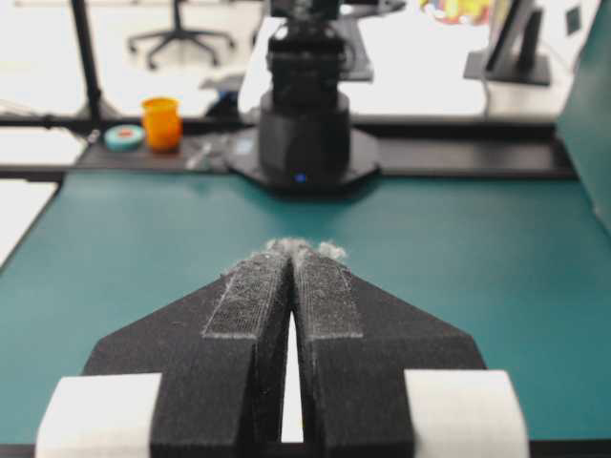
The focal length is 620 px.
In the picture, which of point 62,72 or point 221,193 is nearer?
point 221,193

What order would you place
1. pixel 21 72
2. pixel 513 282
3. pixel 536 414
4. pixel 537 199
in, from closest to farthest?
1. pixel 536 414
2. pixel 513 282
3. pixel 537 199
4. pixel 21 72

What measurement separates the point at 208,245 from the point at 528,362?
14.05 inches

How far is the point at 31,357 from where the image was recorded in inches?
21.19

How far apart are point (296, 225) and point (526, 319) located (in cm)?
28.2

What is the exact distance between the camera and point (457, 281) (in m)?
0.648

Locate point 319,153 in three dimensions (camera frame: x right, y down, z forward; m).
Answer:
(0.023, -0.111, 0.814)

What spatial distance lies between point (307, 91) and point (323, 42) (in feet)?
0.209

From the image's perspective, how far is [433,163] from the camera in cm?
89.8

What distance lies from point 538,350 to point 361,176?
1.170 ft

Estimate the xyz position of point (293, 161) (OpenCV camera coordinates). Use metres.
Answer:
(-0.011, -0.101, 0.818)

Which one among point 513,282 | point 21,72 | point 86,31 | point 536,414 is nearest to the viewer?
point 536,414

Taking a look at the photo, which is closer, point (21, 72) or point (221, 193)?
point (221, 193)

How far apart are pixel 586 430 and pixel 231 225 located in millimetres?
434

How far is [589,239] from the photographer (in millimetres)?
725

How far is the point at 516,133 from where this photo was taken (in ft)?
3.262

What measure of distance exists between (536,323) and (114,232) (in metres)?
0.470

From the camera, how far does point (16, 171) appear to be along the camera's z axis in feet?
2.813

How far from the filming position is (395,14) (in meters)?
1.608

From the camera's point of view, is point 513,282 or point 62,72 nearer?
point 513,282

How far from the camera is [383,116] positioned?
3.321 ft

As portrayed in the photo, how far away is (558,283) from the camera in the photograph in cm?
64.8

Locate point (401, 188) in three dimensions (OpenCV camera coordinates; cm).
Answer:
(13.4, -6.6, 83.1)
